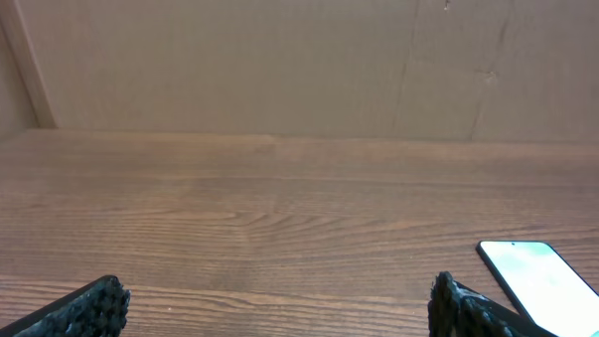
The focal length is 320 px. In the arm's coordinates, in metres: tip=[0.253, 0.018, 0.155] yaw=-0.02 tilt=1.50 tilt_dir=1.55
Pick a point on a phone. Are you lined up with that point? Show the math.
Phone: at (551, 294)
Going straight down, the gripper lands: below the image
Error right in the image ≈ 0.246 m
Error up in the image ≈ 0.132 m
Image right, in the arm's axes = (cos(yaw), sin(yaw)) = (cos(-0.02), sin(-0.02)) = (1.000, -0.020)
Image up, in the arm's axes = (-sin(yaw), cos(yaw)) = (0.020, 1.000)
Move = error right · image right + error up · image up = 0.246 · (1.000, -0.020) + 0.132 · (0.020, 1.000) = (0.249, 0.127) m
New position = tip + move = (0.253, 0.018) + (0.249, 0.127) = (0.502, 0.145) m
Distance to move = √(0.249² + 0.127²) = 0.280 m
Lined up (within 0.02 m)? 0.280 ≥ 0.02, so no
